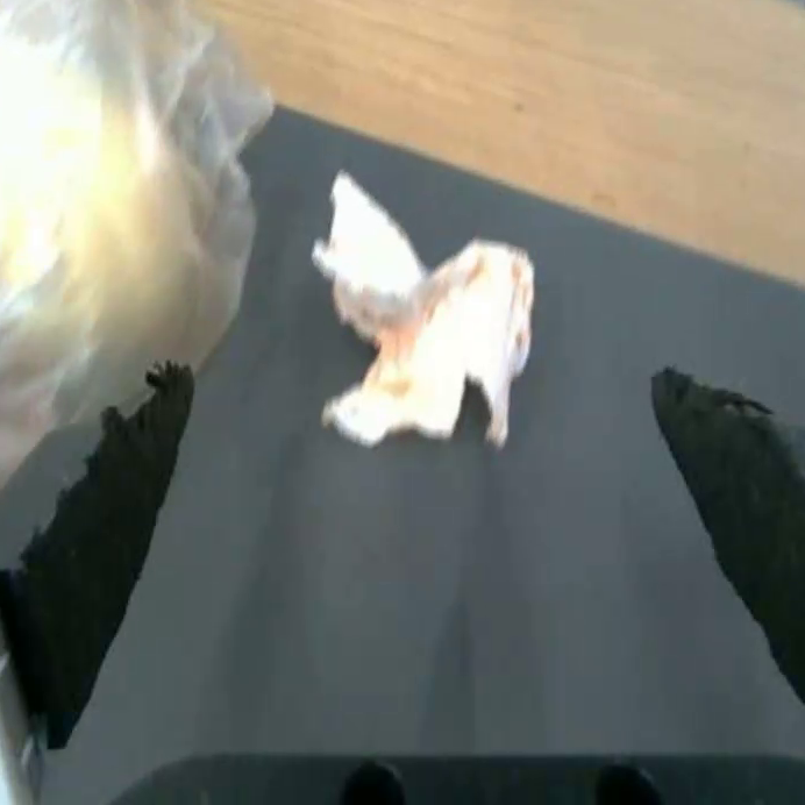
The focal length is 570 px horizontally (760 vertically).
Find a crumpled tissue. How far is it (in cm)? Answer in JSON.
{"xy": [432, 321], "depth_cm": 18.0}
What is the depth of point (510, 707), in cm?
15.2
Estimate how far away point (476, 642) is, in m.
0.157
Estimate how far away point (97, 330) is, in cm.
12.7
